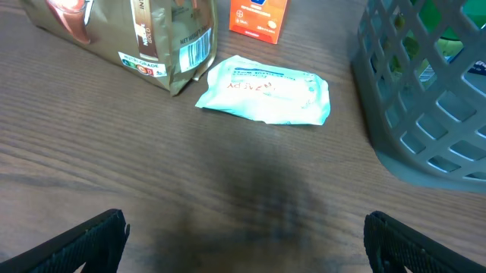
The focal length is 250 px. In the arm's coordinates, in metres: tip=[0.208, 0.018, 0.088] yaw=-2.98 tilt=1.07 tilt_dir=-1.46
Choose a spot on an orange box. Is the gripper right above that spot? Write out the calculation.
Orange box: at (257, 14)
Spot straight below the gripper: (227, 262)
Gap right in the image: about 0.021 m
Gap up in the image: about 0.269 m
Image right, in the arm's axes = (cos(yaw), sin(yaw)) = (cos(-2.98), sin(-2.98)) = (-0.987, -0.161)
Image up, in the arm's axes = (-sin(yaw), cos(yaw)) = (0.161, -0.987)
Move = gap right * image right + gap up * image up = 0.021 * (-0.987, -0.161) + 0.269 * (0.161, -0.987) = (0.023, -0.269) m
New position = tip + move = (0.208, 0.018) + (0.023, -0.269) = (0.231, -0.251) m
Length of the move = sqrt(0.023^2 + (-0.269)^2) = 0.270 m
Lined up (within 0.02 m)? 0.270 >= 0.02, so no
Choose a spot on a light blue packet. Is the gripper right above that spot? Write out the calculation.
Light blue packet: at (274, 95)
Spot straight below the gripper: (227, 262)
Gap right in the image: about 0.036 m
Gap up in the image: about 0.141 m
Image right, in the arm's axes = (cos(yaw), sin(yaw)) = (cos(-2.98), sin(-2.98)) = (-0.987, -0.161)
Image up, in the arm's axes = (-sin(yaw), cos(yaw)) = (0.161, -0.987)
Move = gap right * image right + gap up * image up = 0.036 * (-0.987, -0.161) + 0.141 * (0.161, -0.987) = (-0.013, -0.145) m
New position = tip + move = (0.208, 0.018) + (-0.013, -0.145) = (0.195, -0.127) m
Length of the move = sqrt((-0.013)^2 + (-0.145)^2) = 0.146 m
Lined up (within 0.02 m)? 0.146 >= 0.02, so no
